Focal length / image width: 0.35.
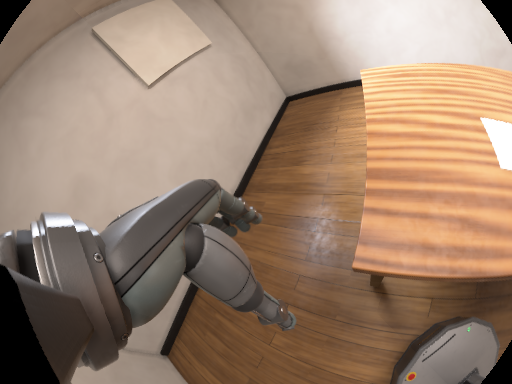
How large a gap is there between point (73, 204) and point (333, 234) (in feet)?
6.103

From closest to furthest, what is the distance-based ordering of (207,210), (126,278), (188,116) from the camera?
(126,278), (207,210), (188,116)

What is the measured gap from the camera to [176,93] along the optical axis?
1.349m

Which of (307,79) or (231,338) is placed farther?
(307,79)

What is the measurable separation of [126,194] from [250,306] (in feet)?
4.593

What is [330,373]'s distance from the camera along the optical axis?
0.570m

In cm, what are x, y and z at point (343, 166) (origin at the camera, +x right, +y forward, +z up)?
(75.4, 139.7, 22.0)

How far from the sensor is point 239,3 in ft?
4.723

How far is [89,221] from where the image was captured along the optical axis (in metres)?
0.868

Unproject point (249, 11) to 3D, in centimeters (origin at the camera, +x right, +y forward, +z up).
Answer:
(-8.9, 153.5, 246.7)

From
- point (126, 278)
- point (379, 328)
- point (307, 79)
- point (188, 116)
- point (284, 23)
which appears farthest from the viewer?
point (307, 79)

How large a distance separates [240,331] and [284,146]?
192.4cm

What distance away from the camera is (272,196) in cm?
168.7

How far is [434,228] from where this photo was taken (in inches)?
9.98

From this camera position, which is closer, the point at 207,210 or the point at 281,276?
the point at 207,210

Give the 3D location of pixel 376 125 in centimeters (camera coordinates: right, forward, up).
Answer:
(43.8, 51.3, 24.2)

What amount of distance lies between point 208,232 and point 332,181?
4.785 ft

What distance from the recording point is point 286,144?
2.042 m

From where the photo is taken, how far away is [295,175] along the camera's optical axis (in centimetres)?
167.1

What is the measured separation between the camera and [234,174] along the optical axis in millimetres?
1924

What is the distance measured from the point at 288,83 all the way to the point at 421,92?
7.936 ft

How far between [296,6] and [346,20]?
0.639 meters

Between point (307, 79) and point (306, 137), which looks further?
point (307, 79)
